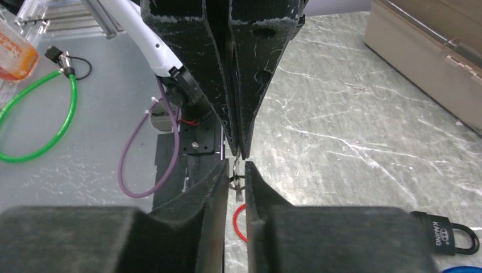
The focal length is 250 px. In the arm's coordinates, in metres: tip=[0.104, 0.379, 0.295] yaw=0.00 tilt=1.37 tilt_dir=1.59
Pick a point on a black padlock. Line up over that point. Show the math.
Black padlock: at (437, 227)
Where the gripper would land: (260, 231)
Error right in the image ≈ 0.256 m
Error up in the image ≈ -0.002 m
Image right, in the arm's axes = (cos(yaw), sin(yaw)) = (cos(0.00), sin(0.00)) = (1.000, 0.000)
Image up, in the arm's axes = (-sin(yaw), cos(yaw)) = (0.000, 1.000)
Move = error right * image right + error up * image up = 0.256 * (1.000, 0.000) + (-0.002) * (0.000, 1.000) = (0.256, -0.002) m
New position = tip + move = (0.104, 0.379) + (0.256, -0.002) = (0.360, 0.377) m
Distance to move = sqrt(0.256^2 + (-0.002)^2) = 0.256 m
Lined up to begin with (within 0.02 m)? 0.256 >= 0.02, so no
